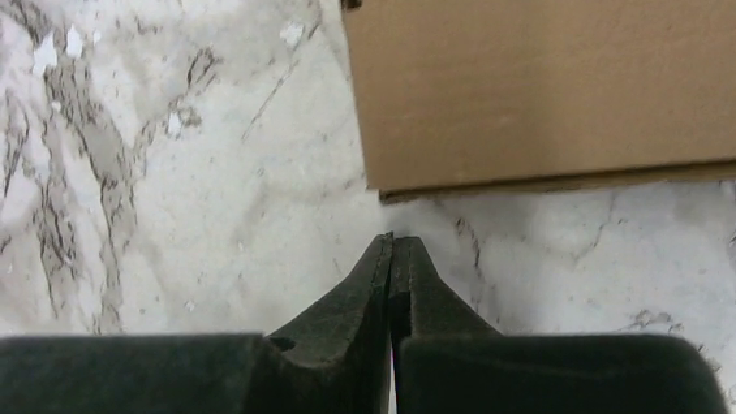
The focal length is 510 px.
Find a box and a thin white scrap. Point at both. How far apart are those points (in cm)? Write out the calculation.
Box: pixel (560, 26), depth ≈ 10.4 cm
Thin white scrap: pixel (44, 56), depth ≈ 15.4 cm
Gap in the image plane ≈ 14.3 cm
Depth gap = 15.4 - 10.4 = 5.0 cm
Distance = √(gap in the image plane² + depth gap²) = √(14.3² + 5.0²) = 15.1 cm
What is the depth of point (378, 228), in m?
0.153
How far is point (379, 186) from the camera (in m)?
0.116
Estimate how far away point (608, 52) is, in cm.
10.4
